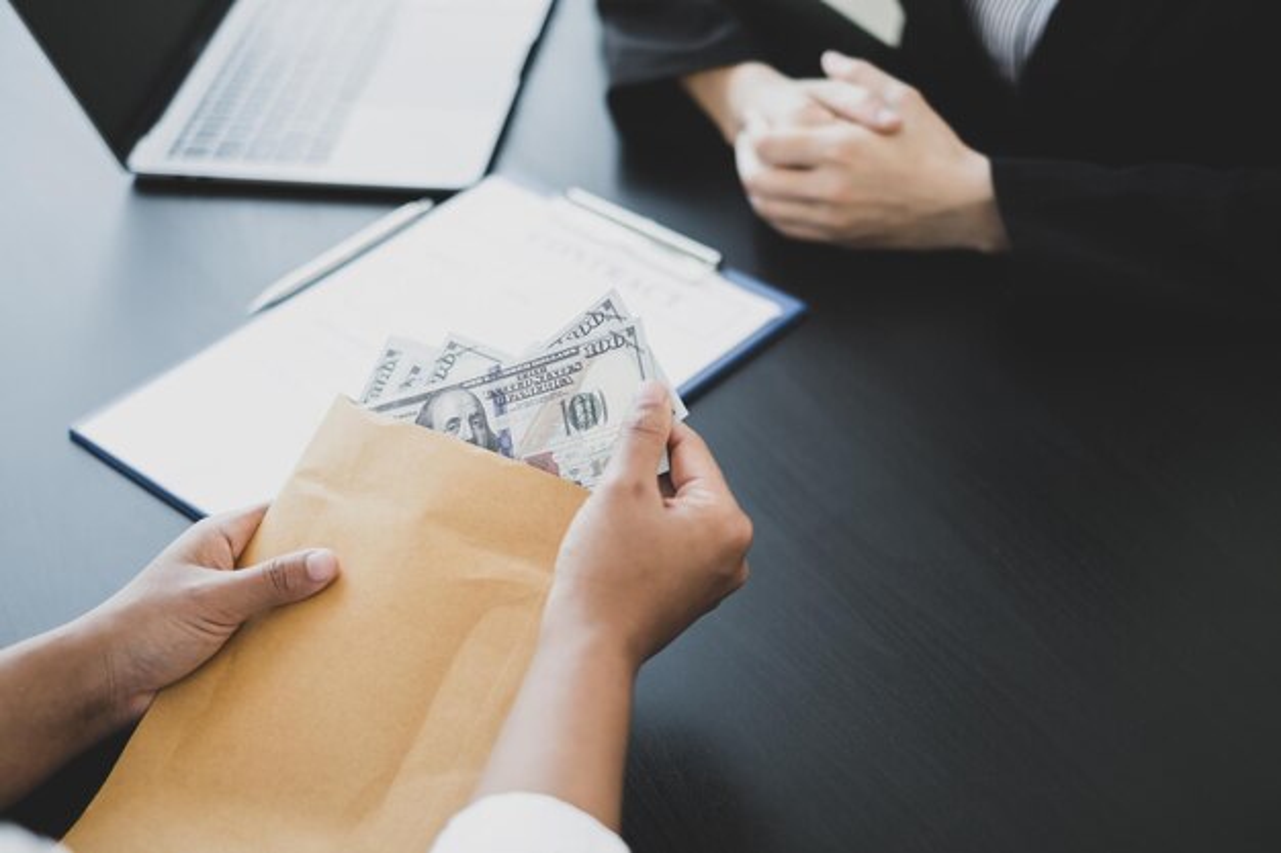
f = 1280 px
1. distance from camera to point (623,39) (centimetres)?
~68.5 cm
2. Checking: how far is the pen on desk at (340,254) from my camera right now (centimetres)?
~61.3 cm
3. Report the depth value at the clipboard. In centimetres, please.
~59.1 cm
4. Depth of point (1130,328) from the viewer (centimetres)?
~57.3 cm
